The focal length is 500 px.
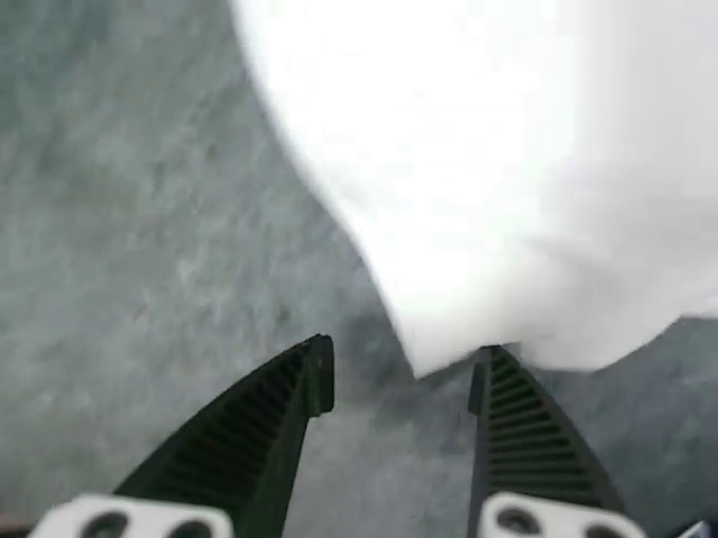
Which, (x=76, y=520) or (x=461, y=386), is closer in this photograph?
(x=76, y=520)

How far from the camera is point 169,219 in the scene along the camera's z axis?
0.120 metres

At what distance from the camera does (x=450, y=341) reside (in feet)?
0.446

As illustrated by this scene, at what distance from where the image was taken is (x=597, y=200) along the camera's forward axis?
0.123 metres

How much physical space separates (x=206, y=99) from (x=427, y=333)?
0.078 metres

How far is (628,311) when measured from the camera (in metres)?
0.135

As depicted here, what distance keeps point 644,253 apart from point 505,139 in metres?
0.048

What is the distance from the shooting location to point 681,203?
0.406 ft

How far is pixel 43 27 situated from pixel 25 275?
0.058 m

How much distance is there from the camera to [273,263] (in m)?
0.125

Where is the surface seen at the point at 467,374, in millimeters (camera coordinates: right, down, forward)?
(27, 29, 140)

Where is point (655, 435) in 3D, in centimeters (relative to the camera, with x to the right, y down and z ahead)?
(8.5, 5.0, 15.2)

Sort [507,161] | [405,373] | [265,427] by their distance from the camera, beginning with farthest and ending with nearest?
[405,373] → [507,161] → [265,427]

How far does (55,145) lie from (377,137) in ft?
0.234

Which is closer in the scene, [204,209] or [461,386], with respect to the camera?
[204,209]

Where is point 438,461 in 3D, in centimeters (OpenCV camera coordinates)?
(2.0, 5.7, 15.1)

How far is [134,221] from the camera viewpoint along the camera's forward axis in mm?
120

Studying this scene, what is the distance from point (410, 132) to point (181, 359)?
8.3 cm

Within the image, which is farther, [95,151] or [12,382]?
[12,382]

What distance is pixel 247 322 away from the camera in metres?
0.131

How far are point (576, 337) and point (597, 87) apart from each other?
0.210 feet

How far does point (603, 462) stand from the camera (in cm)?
15.5

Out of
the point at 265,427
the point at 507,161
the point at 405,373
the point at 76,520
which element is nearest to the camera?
the point at 76,520
